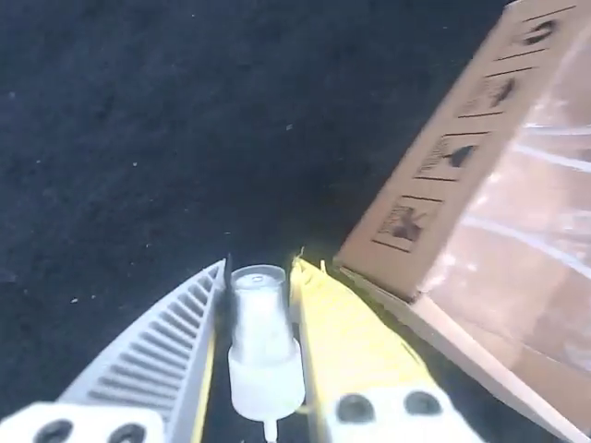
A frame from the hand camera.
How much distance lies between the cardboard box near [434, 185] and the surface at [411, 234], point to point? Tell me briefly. 0.022m
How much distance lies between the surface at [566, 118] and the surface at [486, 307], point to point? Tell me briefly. 0.110m
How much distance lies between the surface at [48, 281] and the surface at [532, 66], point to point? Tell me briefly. 0.186m
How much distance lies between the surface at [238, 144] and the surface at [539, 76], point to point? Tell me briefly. 0.110m
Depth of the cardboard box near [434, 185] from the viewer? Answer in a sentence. That's 0.157m.
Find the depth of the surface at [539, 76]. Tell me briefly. Depth: 0.148m.
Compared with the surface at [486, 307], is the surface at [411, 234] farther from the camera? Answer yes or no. No.
